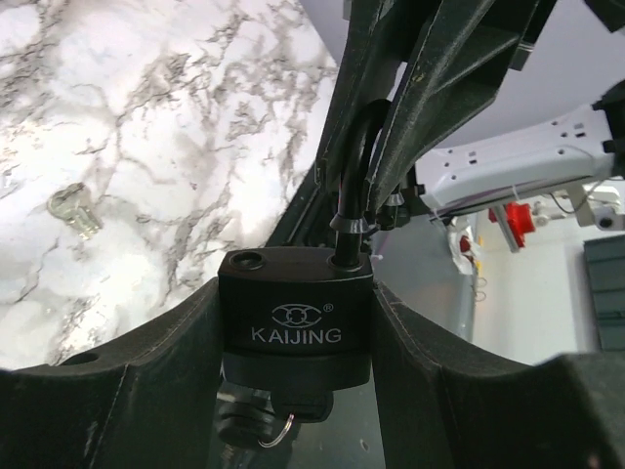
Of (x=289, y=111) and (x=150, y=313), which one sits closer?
(x=150, y=313)

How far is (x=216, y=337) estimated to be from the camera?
0.123m

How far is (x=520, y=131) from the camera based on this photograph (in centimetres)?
41.9

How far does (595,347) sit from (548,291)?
39.8 centimetres

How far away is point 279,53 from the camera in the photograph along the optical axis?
55.6 centimetres

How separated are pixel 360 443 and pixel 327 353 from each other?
454 mm

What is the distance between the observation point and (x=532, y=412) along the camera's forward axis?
0.042 metres

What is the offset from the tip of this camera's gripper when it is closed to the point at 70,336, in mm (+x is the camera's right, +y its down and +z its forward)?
(-176, 54, 134)

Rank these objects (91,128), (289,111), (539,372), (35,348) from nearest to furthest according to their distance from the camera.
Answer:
(539,372), (35,348), (91,128), (289,111)

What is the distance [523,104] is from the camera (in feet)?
2.207

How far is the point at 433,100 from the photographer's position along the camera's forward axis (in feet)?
0.391

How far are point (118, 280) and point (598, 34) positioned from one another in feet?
2.373

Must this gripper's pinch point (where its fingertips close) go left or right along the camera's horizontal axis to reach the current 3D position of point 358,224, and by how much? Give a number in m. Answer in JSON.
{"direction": "right", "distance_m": 0.020}

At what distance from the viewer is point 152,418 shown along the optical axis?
76 mm

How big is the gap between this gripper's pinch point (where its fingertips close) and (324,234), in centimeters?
39.1

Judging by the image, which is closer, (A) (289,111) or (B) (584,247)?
(A) (289,111)

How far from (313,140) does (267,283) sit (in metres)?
0.485

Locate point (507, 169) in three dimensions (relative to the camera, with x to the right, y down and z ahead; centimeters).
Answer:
(20.9, -7.6, 41.4)

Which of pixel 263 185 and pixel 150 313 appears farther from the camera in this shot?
pixel 263 185

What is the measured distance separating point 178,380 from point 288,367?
0.169 ft

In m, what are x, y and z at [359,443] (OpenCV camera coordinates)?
(0.060, 0.276, 0.514)

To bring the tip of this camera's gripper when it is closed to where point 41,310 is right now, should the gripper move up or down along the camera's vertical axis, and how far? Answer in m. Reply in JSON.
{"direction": "down", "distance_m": 0.032}

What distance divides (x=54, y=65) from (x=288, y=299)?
0.323 metres

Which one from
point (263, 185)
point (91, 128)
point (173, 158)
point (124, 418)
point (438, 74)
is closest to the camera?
point (124, 418)

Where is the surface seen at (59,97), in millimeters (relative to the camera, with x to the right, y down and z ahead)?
(-210, -116, 310)

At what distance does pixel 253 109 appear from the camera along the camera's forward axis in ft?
1.601

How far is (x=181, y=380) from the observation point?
0.301 ft
